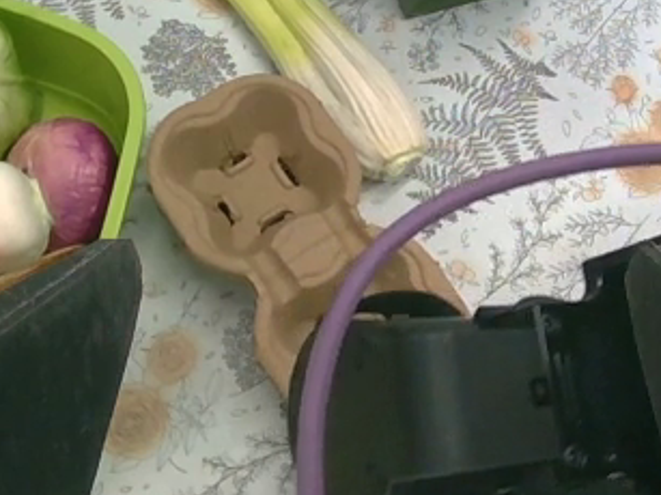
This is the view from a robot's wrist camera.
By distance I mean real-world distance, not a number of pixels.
The spot at x=483, y=401 lies at a distance from the spot at x=80, y=382 of about 123 millimetres.
The spot at x=184, y=132 lies at a distance from the spot at x=242, y=112 of about 36 millimetres.
The spot at x=76, y=26 lies at a distance from the spot at x=522, y=201 of about 295 millimetres.
The spot at x=242, y=112 sits deeper in the scene than the spot at x=80, y=382, by 358 millimetres.
Seen from the camera, the spot at x=483, y=401 lies at a depth of 223 millimetres.
In the comparison between the spot at x=184, y=132 and the spot at x=522, y=201, the closer to the camera is the spot at x=184, y=132.
The camera sees the spot at x=76, y=26 at a depth of 477 millimetres.
From the lens, the spot at x=457, y=319 is about 235 millimetres away.
